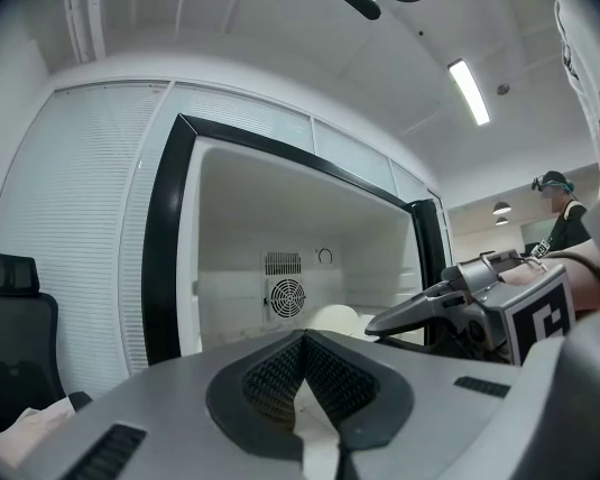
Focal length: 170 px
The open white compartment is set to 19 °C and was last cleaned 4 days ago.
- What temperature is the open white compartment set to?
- 19 °C
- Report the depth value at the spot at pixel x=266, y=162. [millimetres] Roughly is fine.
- I'd estimate 137 millimetres.
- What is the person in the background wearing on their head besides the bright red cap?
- The cap is black, not red, and there is a device strapped on the head with it.
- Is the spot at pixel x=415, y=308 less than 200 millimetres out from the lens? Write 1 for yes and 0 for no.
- 1
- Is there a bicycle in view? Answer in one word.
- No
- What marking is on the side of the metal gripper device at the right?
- A black and white square marker
